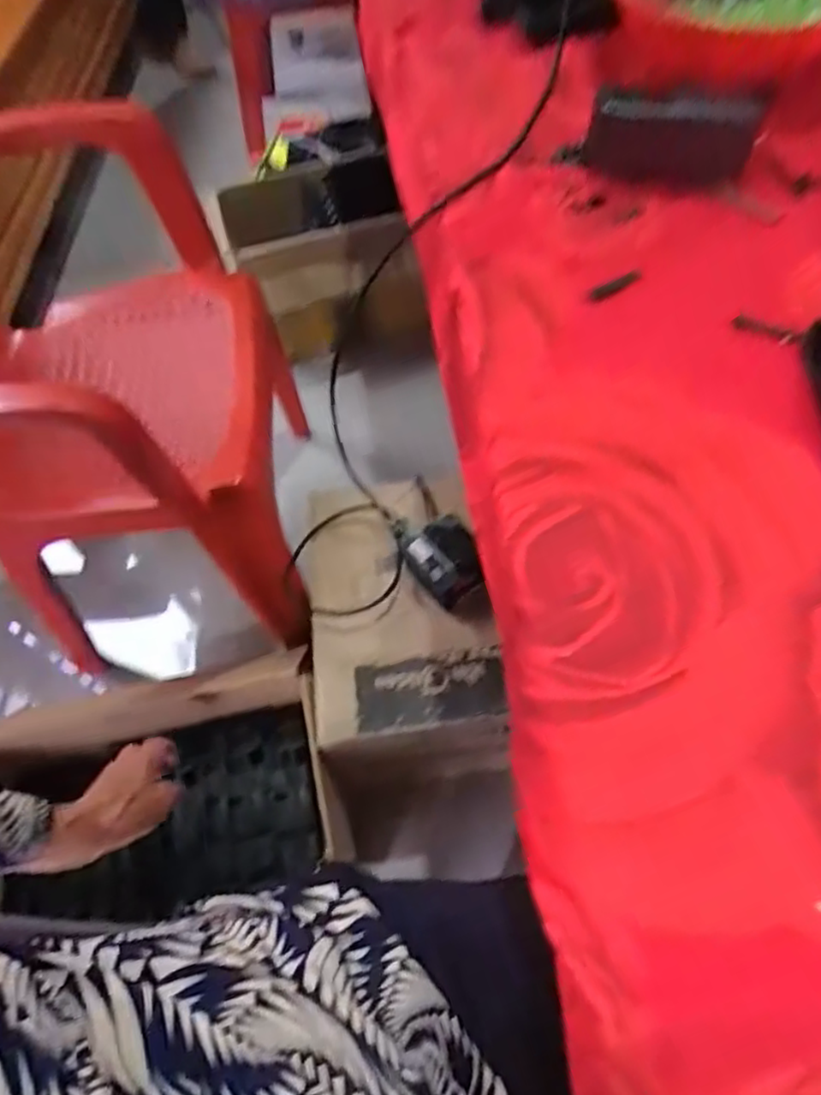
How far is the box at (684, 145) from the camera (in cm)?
57.3
